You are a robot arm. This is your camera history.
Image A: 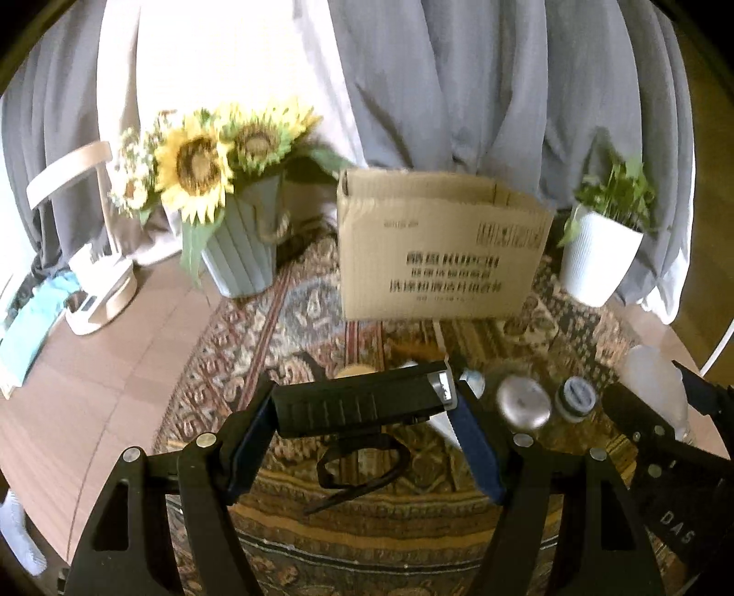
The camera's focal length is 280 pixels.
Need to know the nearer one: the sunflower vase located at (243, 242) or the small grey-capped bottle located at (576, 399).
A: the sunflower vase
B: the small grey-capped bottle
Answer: B
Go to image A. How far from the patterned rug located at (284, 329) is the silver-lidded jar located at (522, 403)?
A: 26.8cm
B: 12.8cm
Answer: A
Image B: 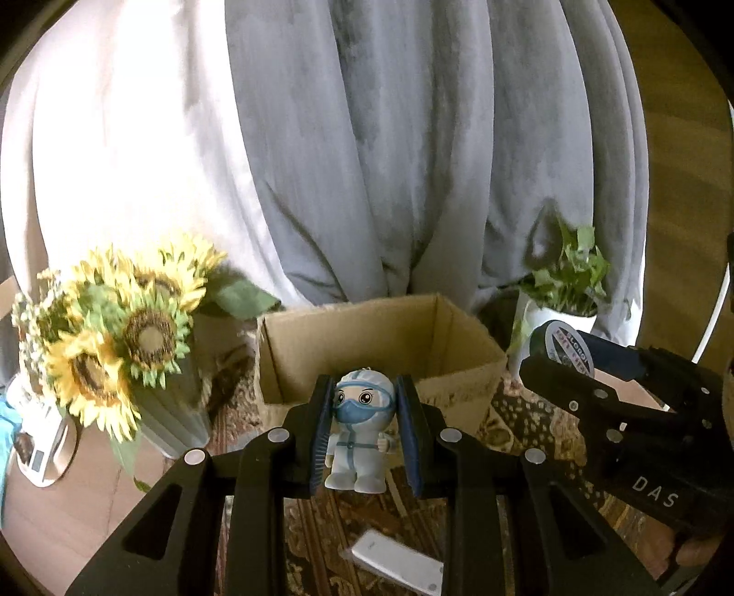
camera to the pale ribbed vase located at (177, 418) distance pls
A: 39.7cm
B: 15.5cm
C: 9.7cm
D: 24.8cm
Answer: D
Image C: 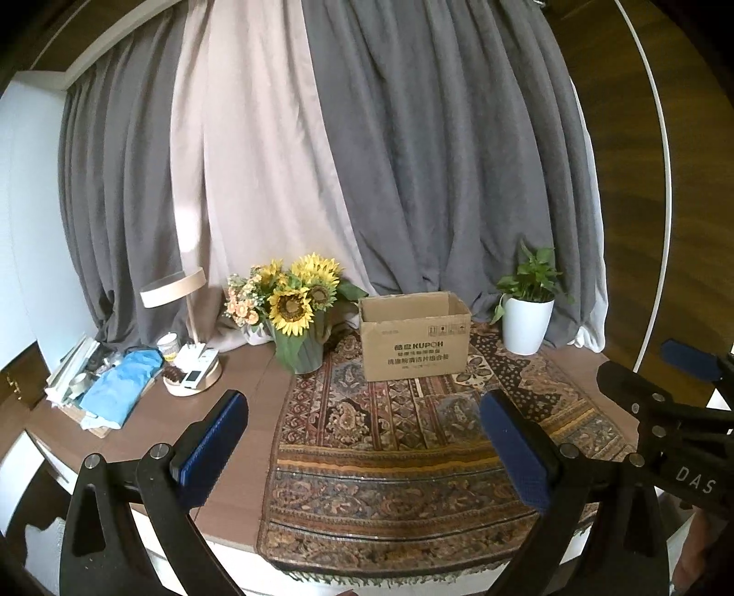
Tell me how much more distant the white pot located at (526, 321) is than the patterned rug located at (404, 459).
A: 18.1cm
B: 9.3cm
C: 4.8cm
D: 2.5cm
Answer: A
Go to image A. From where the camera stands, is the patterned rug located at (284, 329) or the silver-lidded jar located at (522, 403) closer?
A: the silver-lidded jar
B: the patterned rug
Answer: A
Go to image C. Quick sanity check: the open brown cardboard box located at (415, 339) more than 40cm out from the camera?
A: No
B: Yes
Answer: B
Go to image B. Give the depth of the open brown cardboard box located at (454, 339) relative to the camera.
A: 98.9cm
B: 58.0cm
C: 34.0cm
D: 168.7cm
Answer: C
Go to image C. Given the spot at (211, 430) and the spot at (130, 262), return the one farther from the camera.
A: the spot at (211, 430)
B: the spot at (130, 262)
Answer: B
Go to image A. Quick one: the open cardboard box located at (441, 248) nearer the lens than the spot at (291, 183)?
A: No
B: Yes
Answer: B
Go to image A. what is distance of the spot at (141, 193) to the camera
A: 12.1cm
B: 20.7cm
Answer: B
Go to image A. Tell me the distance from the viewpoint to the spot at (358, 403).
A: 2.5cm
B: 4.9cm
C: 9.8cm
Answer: C
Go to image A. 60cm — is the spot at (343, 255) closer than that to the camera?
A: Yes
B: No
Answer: A
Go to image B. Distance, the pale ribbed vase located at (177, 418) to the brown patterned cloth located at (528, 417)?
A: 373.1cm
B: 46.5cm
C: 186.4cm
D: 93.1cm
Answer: B
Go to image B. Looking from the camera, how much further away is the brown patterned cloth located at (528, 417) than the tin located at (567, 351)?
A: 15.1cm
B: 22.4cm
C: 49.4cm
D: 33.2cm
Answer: B
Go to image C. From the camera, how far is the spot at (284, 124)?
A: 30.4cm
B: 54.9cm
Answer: B
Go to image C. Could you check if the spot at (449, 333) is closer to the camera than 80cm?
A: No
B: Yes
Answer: B
